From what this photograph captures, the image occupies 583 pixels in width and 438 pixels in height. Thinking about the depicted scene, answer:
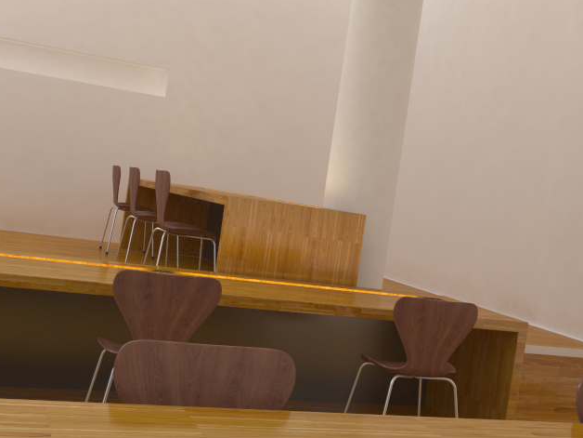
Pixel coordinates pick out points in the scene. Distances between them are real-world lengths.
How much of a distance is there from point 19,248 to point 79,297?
235cm

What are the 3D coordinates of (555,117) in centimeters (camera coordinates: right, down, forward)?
(186, -71, 576)

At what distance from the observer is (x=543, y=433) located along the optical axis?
1756mm

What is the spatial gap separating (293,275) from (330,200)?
2.67ft

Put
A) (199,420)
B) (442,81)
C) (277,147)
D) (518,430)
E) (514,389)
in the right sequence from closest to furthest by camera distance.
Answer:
1. (199,420)
2. (518,430)
3. (514,389)
4. (442,81)
5. (277,147)

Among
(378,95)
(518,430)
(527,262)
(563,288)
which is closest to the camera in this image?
(518,430)

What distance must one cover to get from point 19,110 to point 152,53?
1282 mm

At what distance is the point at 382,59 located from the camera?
15.7 feet

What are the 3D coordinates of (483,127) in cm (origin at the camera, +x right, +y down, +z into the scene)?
(155, -73, 661)

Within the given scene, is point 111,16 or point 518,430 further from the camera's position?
point 111,16

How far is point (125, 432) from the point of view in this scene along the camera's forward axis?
1.37m

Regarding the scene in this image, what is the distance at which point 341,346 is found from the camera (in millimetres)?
4278

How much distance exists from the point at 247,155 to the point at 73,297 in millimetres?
4235

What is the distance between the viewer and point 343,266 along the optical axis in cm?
431

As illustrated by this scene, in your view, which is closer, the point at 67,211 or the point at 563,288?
the point at 563,288

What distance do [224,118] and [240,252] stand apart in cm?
385

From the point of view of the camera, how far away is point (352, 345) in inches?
169

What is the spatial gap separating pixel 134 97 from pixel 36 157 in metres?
1.01

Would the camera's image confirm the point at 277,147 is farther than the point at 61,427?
Yes

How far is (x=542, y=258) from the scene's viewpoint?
5.71m

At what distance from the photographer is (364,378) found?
434cm

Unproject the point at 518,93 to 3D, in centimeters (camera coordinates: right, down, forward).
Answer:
(172, -95, 621)

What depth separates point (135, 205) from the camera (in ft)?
17.8
